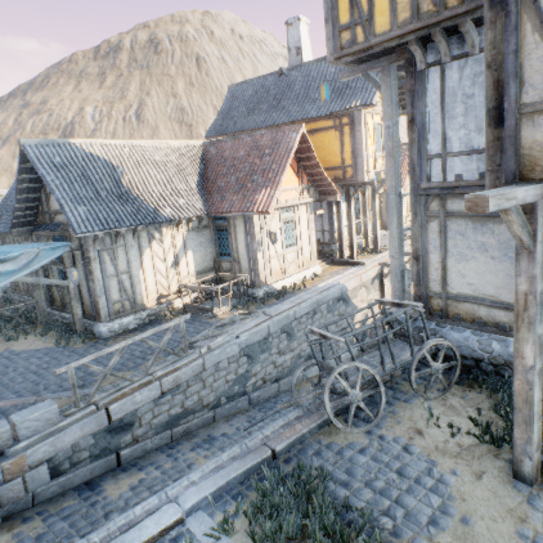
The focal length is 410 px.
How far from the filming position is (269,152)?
51.2 ft

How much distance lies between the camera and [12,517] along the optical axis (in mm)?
7637

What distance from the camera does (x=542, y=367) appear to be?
553 cm

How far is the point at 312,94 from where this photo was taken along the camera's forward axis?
62.6ft

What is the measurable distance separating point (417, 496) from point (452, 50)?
304 inches

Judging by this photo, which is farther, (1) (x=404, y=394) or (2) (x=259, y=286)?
(2) (x=259, y=286)

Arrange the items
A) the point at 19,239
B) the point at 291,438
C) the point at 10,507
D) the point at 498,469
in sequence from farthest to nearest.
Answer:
the point at 19,239, the point at 10,507, the point at 291,438, the point at 498,469

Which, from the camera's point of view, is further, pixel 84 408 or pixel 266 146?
pixel 266 146

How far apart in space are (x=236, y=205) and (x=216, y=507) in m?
11.0

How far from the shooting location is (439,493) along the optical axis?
19.2 ft

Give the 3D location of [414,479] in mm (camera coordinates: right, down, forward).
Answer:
(2094, 3009, 6145)

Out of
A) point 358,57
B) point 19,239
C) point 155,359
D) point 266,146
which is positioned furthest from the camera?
point 19,239

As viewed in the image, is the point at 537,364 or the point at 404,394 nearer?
the point at 537,364

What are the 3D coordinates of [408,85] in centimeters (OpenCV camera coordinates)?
(297, -404, 872)

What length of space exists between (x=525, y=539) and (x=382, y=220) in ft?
85.3

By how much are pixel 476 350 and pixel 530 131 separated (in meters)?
4.93

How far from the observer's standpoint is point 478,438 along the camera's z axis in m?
6.75

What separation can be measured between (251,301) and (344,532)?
10349 mm

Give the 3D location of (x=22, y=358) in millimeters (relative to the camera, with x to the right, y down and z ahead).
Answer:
(-7326, 2523, 12259)

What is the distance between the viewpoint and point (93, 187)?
13628mm

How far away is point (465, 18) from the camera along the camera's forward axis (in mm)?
6973

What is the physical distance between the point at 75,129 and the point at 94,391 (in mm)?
81050

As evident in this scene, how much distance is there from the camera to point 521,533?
202 inches
